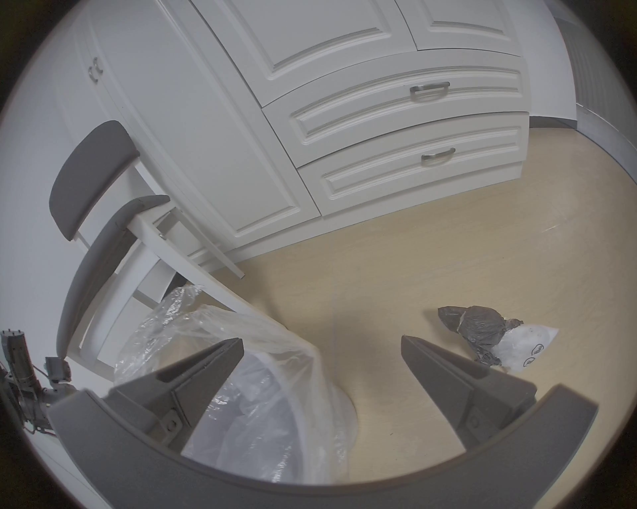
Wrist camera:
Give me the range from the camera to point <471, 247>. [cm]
35.2

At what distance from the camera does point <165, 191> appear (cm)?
48.0

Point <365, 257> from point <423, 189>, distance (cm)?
29.8

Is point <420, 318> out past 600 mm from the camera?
no

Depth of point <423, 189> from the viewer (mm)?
483

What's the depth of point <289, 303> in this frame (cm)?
50.4

